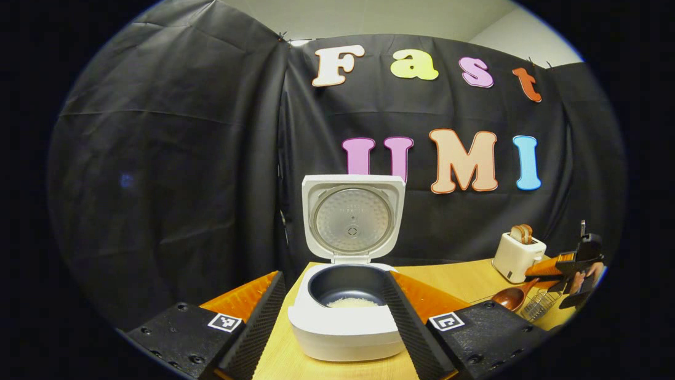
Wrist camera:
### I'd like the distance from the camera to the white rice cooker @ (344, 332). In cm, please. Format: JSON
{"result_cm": 20.7}

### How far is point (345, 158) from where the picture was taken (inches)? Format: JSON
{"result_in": 34.2}

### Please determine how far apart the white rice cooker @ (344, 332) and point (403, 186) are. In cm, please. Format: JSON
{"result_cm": 33.3}

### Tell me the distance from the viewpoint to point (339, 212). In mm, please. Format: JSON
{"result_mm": 440}

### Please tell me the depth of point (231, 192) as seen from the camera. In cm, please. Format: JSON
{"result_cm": 60.0}

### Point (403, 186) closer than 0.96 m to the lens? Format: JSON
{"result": true}

